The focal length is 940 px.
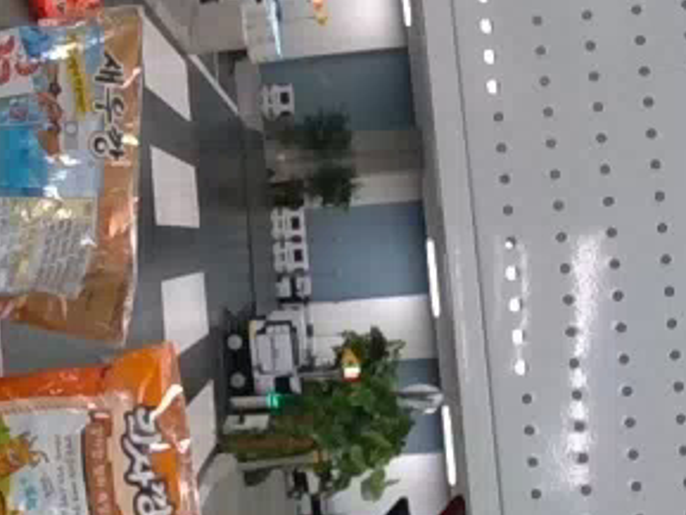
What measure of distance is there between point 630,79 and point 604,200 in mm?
63

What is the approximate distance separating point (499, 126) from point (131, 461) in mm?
250

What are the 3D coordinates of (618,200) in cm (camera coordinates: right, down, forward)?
(13.4, -2.9, 48.3)

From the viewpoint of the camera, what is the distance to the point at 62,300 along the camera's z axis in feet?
1.46

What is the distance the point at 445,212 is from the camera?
477 mm

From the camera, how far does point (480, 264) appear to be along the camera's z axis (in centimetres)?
47.8

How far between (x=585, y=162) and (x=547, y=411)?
125 mm

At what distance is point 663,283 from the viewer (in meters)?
0.48

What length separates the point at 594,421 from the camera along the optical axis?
19.09 inches

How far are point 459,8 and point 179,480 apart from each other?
283 millimetres

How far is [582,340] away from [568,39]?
0.15 metres

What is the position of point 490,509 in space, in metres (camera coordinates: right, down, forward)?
(0.071, 0.124, 0.488)

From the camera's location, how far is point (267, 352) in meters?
8.80

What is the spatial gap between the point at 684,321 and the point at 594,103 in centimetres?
11.5

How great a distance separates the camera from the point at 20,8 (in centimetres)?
135.9

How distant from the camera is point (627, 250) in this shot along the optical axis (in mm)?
480

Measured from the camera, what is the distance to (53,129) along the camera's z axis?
425mm

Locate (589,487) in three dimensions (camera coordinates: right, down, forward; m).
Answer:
(0.119, 0.112, 0.489)
